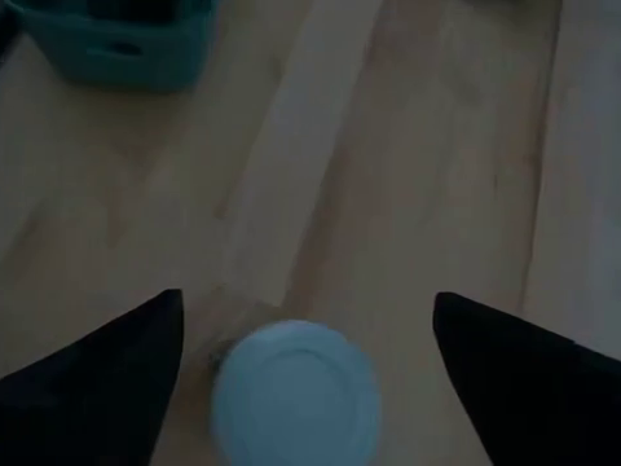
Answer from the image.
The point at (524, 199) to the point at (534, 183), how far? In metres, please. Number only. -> 0.017
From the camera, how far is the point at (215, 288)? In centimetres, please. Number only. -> 21.6
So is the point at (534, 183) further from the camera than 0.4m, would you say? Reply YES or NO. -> NO
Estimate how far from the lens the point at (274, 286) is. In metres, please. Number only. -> 0.225
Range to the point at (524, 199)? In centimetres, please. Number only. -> 28.6
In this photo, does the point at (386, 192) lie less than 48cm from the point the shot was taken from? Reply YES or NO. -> YES
